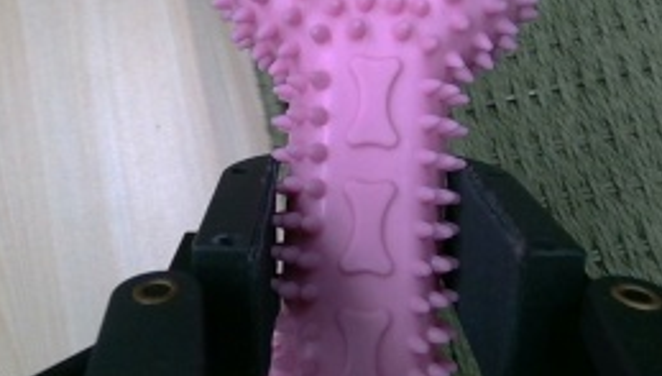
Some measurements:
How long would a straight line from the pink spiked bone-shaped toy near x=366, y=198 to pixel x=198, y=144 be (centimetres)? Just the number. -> 21.2
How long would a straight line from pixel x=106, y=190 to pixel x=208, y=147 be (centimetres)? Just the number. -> 5.6
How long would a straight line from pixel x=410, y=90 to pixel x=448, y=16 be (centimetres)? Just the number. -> 1.2
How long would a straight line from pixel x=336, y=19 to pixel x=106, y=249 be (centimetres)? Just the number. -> 23.0
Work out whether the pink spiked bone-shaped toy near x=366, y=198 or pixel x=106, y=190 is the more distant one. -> pixel x=106, y=190
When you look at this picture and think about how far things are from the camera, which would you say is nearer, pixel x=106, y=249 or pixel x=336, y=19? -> pixel x=336, y=19
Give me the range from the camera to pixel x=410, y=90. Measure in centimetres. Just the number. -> 7.4
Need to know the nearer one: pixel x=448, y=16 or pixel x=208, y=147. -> pixel x=448, y=16
